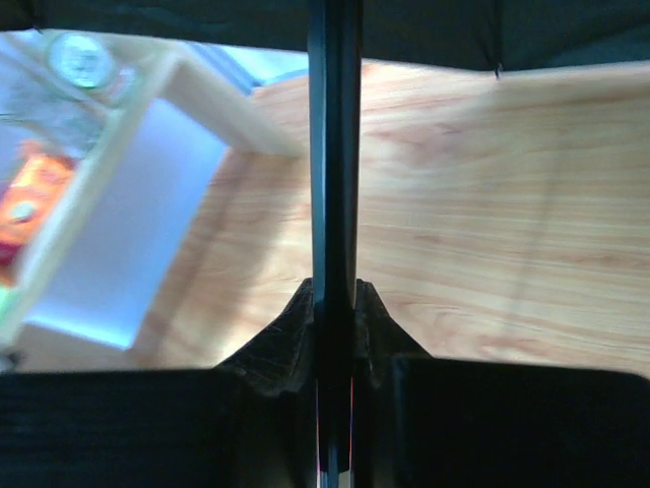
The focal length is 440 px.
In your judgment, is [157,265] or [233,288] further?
[157,265]

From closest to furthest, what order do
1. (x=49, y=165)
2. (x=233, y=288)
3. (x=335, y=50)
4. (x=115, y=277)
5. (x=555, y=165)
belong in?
(x=335, y=50) < (x=555, y=165) < (x=49, y=165) < (x=233, y=288) < (x=115, y=277)

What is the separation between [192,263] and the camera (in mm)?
680

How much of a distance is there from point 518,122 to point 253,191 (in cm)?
38.6

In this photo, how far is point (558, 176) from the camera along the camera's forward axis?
0.357 meters

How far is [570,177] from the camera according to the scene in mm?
350

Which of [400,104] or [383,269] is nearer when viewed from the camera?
[383,269]

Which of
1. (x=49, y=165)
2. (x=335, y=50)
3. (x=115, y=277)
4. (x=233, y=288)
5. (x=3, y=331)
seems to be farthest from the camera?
(x=115, y=277)

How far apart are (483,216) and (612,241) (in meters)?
0.105

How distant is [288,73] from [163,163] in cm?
26.4

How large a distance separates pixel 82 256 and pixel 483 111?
0.605 m

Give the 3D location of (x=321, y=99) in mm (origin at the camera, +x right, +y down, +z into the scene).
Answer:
(-1, -28, 83)

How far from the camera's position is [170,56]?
1.534 ft

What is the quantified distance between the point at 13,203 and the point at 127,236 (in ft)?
0.769

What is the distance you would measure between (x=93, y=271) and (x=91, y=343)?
4.32 inches

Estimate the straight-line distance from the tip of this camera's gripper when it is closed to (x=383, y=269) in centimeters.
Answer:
29.1

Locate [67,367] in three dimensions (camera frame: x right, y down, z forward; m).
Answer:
(-0.321, 0.154, 0.547)

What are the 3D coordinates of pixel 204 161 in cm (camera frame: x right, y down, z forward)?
(-21.2, -14.7, 77.4)

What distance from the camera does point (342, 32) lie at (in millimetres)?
79

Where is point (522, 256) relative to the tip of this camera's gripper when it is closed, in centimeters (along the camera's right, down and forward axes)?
(16.2, -0.7, 19.8)

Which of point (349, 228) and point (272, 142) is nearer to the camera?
point (349, 228)

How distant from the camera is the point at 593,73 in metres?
0.377

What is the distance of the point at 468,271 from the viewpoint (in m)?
0.372

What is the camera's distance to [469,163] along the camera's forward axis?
422mm

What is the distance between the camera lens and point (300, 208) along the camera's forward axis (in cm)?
56.6

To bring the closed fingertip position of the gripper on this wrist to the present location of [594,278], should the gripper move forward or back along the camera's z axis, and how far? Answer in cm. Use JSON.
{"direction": "forward", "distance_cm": 15.6}

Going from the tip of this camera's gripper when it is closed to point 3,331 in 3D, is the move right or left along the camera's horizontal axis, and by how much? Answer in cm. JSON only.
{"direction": "left", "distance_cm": 31.1}
